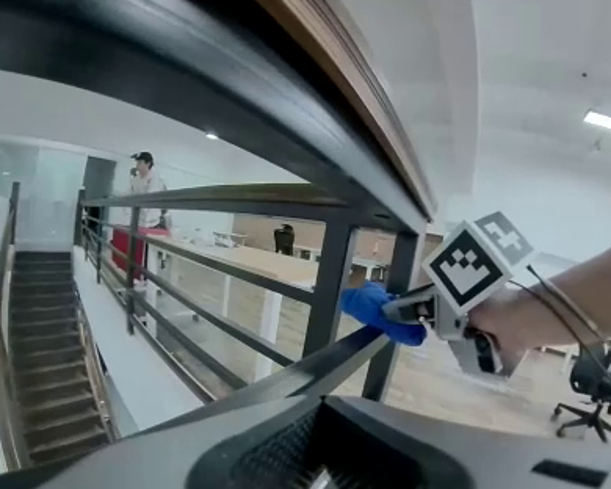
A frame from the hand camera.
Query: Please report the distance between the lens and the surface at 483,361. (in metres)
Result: 0.202 m
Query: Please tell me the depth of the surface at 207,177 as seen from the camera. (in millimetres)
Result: 6182 mm
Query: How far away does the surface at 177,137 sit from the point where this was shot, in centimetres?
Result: 536.6 cm
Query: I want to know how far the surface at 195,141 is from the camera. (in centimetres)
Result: 571.3 cm
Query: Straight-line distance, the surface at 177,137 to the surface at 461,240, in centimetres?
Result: 669.1 cm
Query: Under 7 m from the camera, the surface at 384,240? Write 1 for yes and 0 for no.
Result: 1
